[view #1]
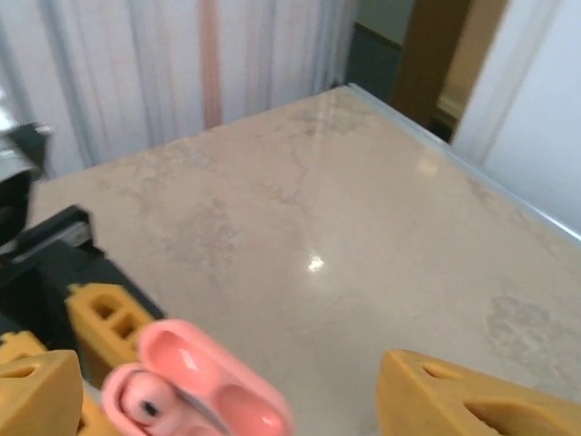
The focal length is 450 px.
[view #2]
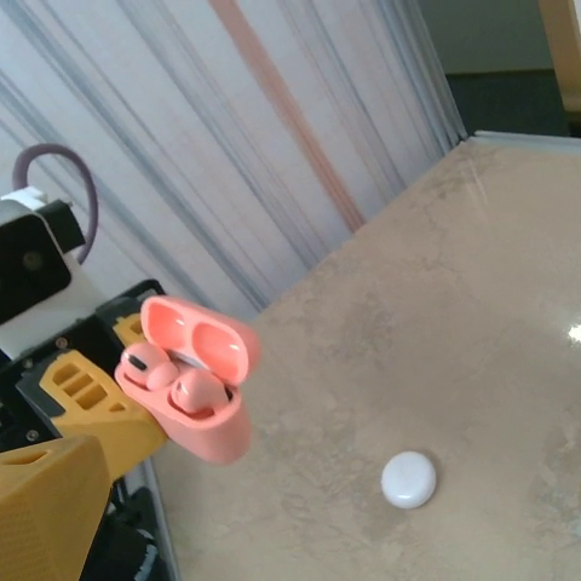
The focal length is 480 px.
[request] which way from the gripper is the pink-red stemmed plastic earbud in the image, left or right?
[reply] left
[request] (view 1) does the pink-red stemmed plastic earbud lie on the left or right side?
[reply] left
